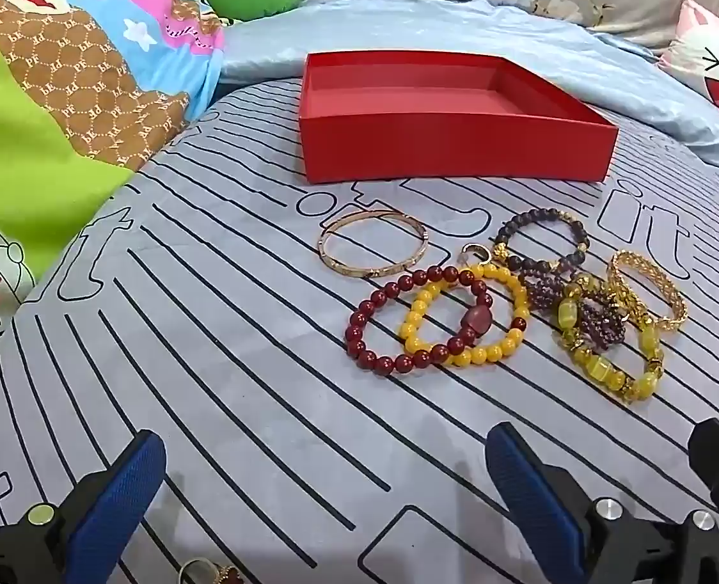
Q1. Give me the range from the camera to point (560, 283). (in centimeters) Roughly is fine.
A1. 18 cm.

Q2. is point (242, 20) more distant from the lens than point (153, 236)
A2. Yes.

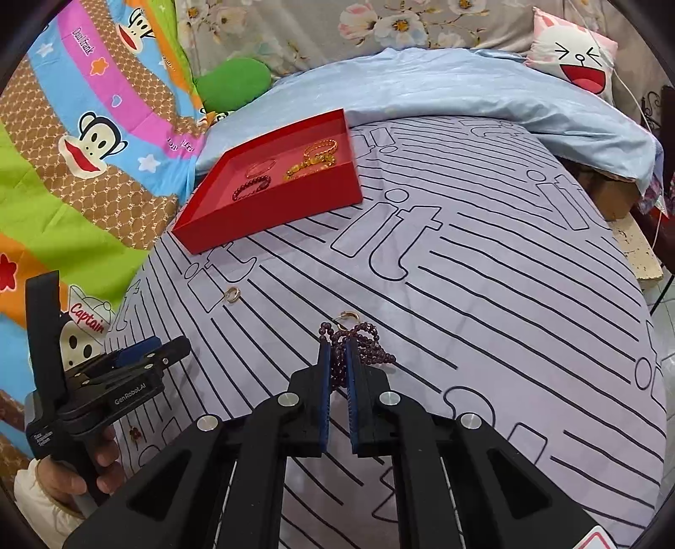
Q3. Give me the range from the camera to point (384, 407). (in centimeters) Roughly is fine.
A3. 7 cm.

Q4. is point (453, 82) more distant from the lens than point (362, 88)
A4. No.

